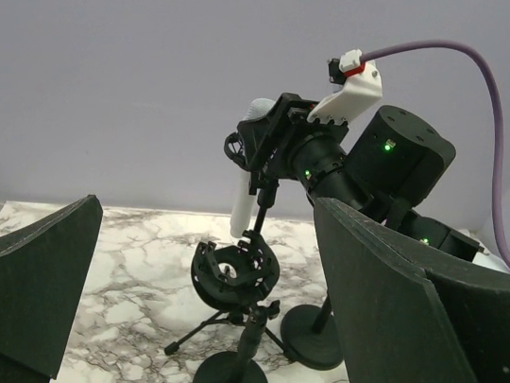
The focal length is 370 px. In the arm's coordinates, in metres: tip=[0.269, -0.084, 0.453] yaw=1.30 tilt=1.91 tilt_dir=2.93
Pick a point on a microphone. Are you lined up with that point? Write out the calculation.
Microphone: pixel (245, 201)
Where the gripper would land if lowered straight down: below the image
Offset right in the image ≈ 0.076 m
Offset up in the image ≈ 0.318 m
Image right, in the arm's axes = (cos(yaw), sin(yaw)) = (cos(1.30), sin(1.30)) = (0.267, 0.964)
Image up, in the arm's axes = (-sin(yaw), cos(yaw)) = (-0.964, 0.267)
Move = offset right × image right + offset up × image up = 0.076 × (0.267, 0.964) + 0.318 × (-0.964, 0.267) = (-0.286, 0.158) m
Goal = tip + move = (0.269, -0.084) + (-0.286, 0.158) = (-0.017, 0.074) m
Distance to move = √((-0.286)² + 0.158²) = 0.327 m
Lined up (within 0.02 m)? 0.327 ≥ 0.02, so no
